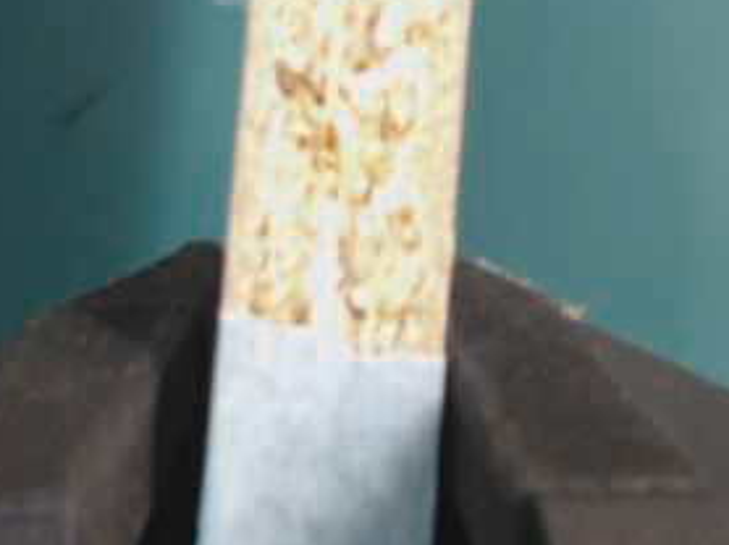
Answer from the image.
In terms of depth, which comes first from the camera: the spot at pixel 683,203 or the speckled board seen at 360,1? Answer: Should be the speckled board seen at 360,1.
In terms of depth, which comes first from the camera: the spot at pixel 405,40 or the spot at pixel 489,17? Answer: Should be the spot at pixel 405,40.
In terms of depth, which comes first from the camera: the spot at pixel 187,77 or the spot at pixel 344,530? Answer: Should be the spot at pixel 344,530.
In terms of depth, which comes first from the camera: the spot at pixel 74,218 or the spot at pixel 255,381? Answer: Should be the spot at pixel 255,381.
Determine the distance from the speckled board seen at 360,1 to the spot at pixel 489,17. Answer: Around 10.4 cm.
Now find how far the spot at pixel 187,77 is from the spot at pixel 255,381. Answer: The distance is about 10.8 cm.
